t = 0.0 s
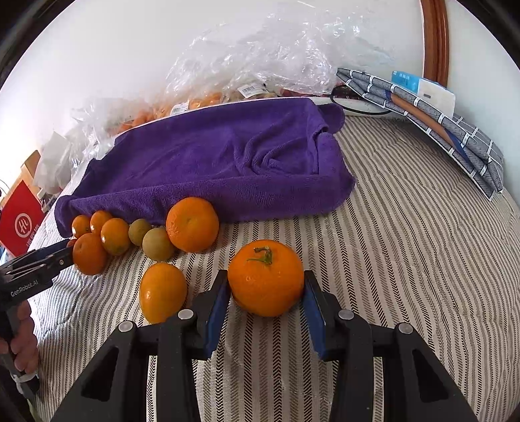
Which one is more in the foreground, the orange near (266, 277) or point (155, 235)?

The orange near (266, 277).

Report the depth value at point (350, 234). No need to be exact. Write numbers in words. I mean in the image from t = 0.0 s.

Fourteen centimetres.

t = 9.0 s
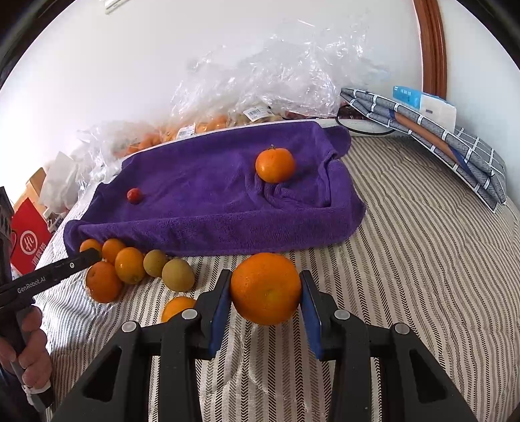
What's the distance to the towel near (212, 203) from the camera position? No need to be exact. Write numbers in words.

Twenty-two centimetres.

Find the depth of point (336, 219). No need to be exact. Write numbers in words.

Fourteen centimetres.

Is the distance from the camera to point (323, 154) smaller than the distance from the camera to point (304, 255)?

No.

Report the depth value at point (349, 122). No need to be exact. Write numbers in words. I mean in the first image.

Twenty-eight centimetres.

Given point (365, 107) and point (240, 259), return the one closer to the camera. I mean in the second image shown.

Point (240, 259).

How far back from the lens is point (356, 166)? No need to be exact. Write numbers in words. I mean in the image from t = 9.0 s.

Twenty-four centimetres.

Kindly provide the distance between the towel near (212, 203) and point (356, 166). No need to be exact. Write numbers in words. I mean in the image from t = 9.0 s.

Eighteen centimetres.

